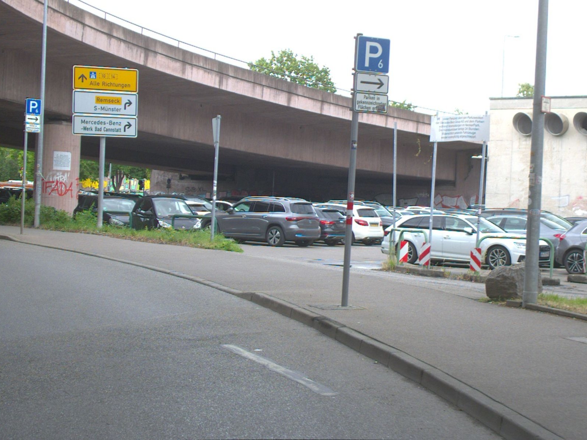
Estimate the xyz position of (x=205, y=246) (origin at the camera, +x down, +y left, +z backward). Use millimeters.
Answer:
(621, 2082, -29604)

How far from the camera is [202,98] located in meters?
62.0

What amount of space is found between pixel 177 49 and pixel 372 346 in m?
44.0

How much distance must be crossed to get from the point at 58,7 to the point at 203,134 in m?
24.0

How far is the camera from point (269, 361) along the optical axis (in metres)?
11.6

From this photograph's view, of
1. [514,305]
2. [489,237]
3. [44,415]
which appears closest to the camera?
[44,415]

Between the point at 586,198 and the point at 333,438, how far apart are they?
167 feet

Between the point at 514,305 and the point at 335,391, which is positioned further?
the point at 514,305

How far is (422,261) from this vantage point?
3412 centimetres

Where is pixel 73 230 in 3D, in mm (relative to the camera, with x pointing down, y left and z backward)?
(318, 6713, -38316)

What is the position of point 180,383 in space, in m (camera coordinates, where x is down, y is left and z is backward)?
(1.32, 0.92, -10.23)

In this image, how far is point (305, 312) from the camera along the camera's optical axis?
14.7m

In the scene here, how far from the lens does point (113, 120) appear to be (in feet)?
123

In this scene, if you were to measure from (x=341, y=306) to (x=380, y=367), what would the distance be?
4408mm

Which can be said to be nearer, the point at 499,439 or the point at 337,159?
the point at 499,439

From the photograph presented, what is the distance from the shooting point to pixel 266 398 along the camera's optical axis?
9.53m

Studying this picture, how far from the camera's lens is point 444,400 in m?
9.28

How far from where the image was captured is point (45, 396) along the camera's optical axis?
9.53 m

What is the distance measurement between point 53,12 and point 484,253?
23.6 m

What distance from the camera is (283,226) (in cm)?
4324

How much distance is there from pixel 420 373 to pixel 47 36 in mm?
39938

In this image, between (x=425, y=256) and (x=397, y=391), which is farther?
(x=425, y=256)

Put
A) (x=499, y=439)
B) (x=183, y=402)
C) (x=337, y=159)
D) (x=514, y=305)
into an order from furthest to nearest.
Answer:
(x=337, y=159)
(x=514, y=305)
(x=183, y=402)
(x=499, y=439)
